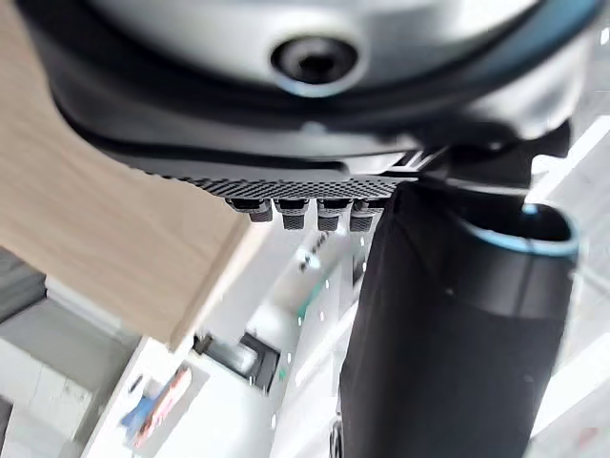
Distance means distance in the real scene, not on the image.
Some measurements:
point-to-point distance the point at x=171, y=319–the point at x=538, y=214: 24.6 inches
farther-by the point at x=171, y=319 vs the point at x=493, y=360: 20.2 inches
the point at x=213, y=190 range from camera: 3.2 inches
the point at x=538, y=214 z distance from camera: 1.9 inches
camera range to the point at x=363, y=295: 3.0 inches
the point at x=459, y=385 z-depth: 2.0 inches
